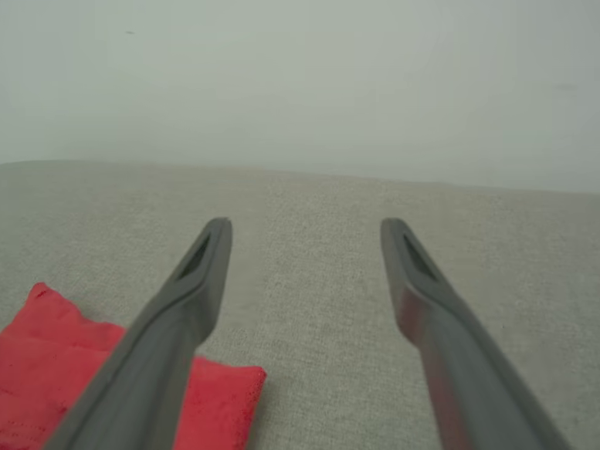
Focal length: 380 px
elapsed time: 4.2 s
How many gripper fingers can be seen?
There are two gripper fingers.
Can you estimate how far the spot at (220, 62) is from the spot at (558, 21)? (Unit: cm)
46.5 centimeters.
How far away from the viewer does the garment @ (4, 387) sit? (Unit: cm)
23.0 centimeters.
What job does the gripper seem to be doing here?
Probably handling or folding cloth.
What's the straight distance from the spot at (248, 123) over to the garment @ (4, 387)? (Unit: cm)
49.6 centimeters.
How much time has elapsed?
4.2 seconds
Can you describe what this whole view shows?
A bright red piece of cloth lies at the lower left on a flat, grey, fabric-like surface. Behind the surface is a plain pale wall, and two dark gripper fingers reach in from the bottom of the view.
